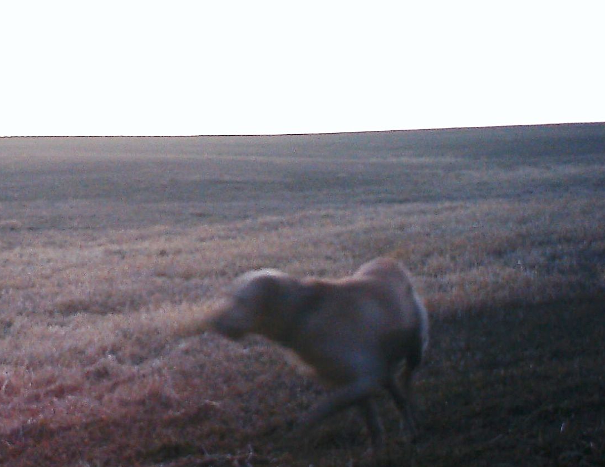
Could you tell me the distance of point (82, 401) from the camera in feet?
21.2

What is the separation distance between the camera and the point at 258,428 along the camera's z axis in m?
5.67

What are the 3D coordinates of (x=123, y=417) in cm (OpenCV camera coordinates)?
(-129, 133, 603)

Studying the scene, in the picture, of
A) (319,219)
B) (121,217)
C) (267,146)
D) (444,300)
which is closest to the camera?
(444,300)

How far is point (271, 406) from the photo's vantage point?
6117 millimetres

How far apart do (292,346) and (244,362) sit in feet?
9.66

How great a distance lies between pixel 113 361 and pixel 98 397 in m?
1.00

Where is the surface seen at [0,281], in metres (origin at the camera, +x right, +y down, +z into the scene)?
(-4.82, 0.77, 13.30)

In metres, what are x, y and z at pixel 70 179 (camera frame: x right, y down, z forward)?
(-10.86, -2.53, 39.16)

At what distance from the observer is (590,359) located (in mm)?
6556

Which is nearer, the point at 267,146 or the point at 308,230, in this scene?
the point at 308,230

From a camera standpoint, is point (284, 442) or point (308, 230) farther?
point (308, 230)

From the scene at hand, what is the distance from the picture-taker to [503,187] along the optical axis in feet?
103

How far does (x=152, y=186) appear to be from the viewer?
119ft

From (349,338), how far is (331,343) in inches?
4.5

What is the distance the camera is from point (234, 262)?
13.8 m

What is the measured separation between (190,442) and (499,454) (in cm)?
195

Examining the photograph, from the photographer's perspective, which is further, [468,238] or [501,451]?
[468,238]

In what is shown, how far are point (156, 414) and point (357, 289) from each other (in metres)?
2.17

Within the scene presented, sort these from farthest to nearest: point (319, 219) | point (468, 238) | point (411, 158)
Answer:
point (411, 158) → point (319, 219) → point (468, 238)

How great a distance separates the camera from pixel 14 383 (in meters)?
6.98

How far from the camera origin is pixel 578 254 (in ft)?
38.6

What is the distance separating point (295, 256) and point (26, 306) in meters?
4.62
